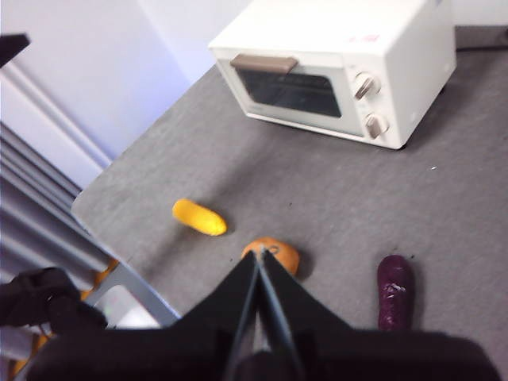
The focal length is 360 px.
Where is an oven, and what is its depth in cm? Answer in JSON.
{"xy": [336, 67], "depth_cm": 51.0}
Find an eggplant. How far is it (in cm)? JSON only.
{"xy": [394, 288], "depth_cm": 42.7}
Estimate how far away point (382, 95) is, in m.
0.502
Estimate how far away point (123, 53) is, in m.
1.469
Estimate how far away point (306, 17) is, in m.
0.584
